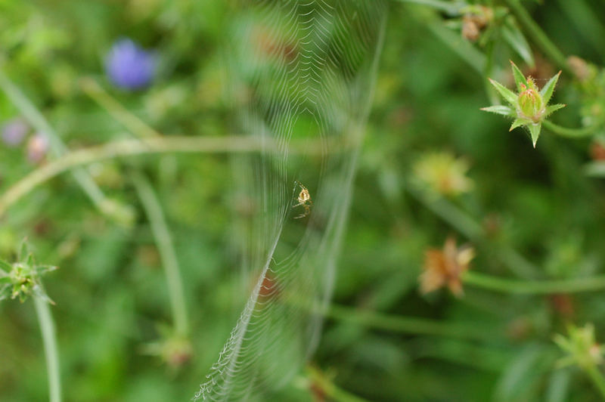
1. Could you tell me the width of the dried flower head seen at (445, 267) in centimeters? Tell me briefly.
Just about 1.6 cm.
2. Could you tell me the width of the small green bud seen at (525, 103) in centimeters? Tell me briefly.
Just about 1.7 cm.
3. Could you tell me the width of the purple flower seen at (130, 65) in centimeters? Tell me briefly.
Just about 2.0 cm.
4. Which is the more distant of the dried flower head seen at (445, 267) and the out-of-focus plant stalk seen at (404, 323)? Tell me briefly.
That would be the out-of-focus plant stalk.
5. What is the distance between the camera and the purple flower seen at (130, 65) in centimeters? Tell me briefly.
About 42.7 cm from the camera.
